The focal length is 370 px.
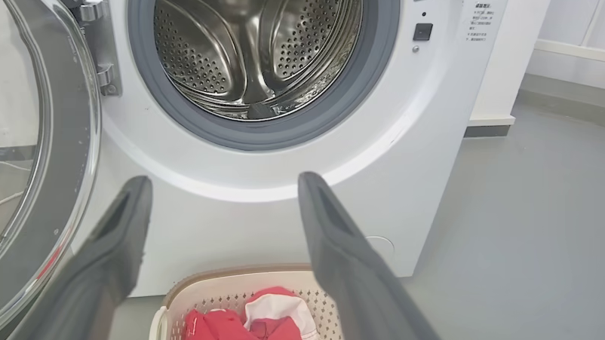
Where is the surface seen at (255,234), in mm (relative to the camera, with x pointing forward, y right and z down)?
(613, -79, 107)

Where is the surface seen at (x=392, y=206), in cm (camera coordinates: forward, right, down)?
(64.8, 14.6, 6.0)

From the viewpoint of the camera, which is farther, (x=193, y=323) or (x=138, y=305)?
(x=138, y=305)

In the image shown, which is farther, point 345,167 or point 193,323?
point 345,167

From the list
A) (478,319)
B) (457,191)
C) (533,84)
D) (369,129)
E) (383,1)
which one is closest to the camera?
(383,1)

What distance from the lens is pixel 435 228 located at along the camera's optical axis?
3.082 ft

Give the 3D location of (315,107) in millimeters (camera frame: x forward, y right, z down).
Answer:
(557, 18, -92)

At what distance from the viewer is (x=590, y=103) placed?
5.719 feet

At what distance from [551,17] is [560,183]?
100.7cm

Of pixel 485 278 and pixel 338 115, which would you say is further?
pixel 485 278

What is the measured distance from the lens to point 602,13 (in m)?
1.69

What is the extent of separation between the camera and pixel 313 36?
0.86 meters

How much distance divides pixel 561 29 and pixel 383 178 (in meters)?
1.70

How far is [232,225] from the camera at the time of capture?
0.59m

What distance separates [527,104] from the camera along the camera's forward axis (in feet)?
5.53

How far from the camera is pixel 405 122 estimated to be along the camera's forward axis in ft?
1.87

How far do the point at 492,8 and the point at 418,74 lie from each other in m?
0.12

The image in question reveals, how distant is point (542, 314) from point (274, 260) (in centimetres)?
51.8

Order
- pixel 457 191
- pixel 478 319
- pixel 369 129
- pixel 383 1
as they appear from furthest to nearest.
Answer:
pixel 457 191 → pixel 478 319 → pixel 369 129 → pixel 383 1

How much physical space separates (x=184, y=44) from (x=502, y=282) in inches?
32.86

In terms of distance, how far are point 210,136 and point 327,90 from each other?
183mm

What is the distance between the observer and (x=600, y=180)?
3.917 ft

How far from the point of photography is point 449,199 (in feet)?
3.44
